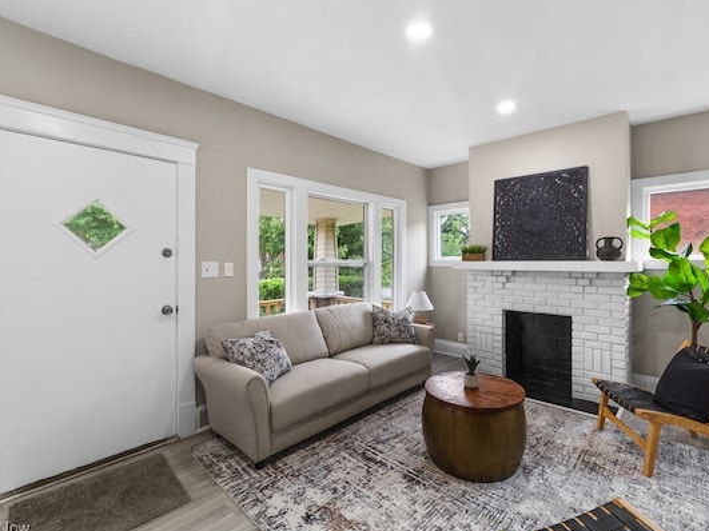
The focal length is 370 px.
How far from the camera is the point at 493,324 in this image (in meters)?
4.00

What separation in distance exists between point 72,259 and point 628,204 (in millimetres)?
4448

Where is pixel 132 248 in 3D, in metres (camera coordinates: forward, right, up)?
(2.68, -1.53, 0.12)

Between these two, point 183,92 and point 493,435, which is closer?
point 493,435

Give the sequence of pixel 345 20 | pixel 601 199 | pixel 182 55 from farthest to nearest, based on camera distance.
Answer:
pixel 601 199 > pixel 182 55 > pixel 345 20

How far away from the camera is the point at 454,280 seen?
5.02 metres

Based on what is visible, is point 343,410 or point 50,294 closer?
point 50,294

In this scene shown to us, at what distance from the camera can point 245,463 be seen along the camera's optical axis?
248 cm

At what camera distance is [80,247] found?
2.49 meters

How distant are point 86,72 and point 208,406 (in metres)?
2.42

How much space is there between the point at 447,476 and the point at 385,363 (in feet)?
3.62

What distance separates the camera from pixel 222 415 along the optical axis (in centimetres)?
267

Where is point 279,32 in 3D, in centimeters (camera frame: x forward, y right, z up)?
(220, -43, 139)

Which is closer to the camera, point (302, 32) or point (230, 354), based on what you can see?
point (302, 32)

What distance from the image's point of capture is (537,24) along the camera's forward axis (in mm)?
1996

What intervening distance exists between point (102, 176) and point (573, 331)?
162 inches

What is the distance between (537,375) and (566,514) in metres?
2.22

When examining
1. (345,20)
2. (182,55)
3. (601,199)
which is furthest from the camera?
(601,199)

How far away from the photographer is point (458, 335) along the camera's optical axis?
16.1 feet

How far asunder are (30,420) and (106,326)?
2.06 ft

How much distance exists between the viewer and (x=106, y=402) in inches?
102

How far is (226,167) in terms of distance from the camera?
3168 millimetres

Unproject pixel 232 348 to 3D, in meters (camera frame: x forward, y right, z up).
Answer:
(2.74, -0.87, -0.60)
